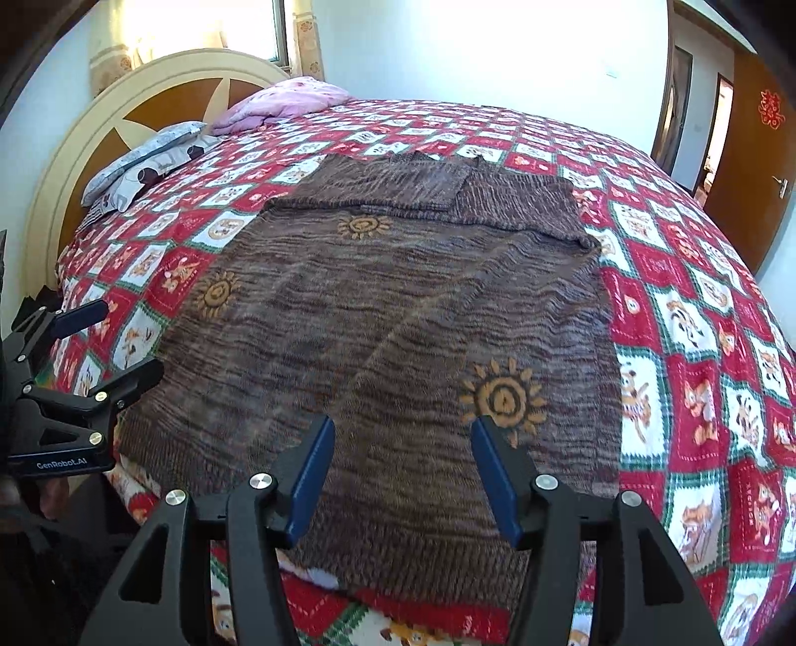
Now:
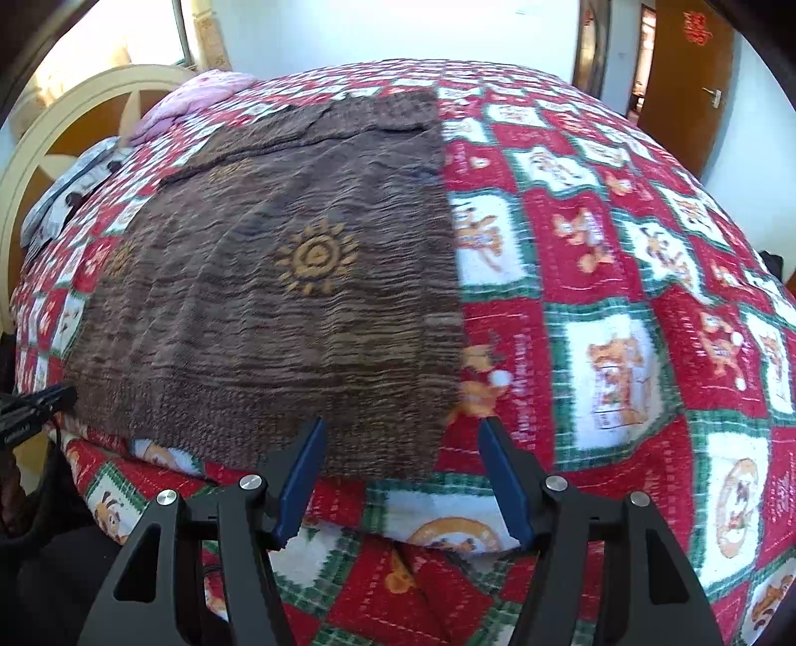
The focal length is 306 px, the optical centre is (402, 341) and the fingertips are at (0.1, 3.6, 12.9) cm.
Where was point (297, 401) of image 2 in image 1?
[480, 553]
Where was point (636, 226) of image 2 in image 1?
[734, 393]
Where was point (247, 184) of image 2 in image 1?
[399, 262]
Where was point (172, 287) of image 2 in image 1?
[307, 373]
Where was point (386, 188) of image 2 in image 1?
[566, 332]
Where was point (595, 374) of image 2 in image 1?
[683, 531]
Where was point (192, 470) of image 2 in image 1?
[332, 587]
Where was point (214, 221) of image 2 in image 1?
[364, 304]
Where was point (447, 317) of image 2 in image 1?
[609, 488]
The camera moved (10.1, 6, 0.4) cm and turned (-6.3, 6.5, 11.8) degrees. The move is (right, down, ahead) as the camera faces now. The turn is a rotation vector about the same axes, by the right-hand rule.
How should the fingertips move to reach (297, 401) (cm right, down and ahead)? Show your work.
Same point in image 1: (480, 553)
Lens distortion: too large to triangulate
Estimated depth ≈ 14.8 cm
Right of the camera ≈ -5.4 cm
Down from the camera ≈ 3.1 cm
From the fingertips = (right, down, depth) - fingertips = (-5.4, 3.1, 14.8) - (0.1, 3.6, 12.9) = (-5.5, -0.5, 1.9) cm
Between the fingers? no
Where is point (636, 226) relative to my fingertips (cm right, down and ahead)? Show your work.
Same point in image 1: (734, 393)
Lens distortion: too large to triangulate
Estimated depth ≈ 17.9 cm
Right of the camera ≈ 18.8 cm
Down from the camera ≈ -9.2 cm
From the fingertips = (right, down, depth) - fingertips = (18.8, -9.2, 17.9) - (0.1, 3.6, 12.9) = (18.7, -12.8, 5.0) cm
Between the fingers? no
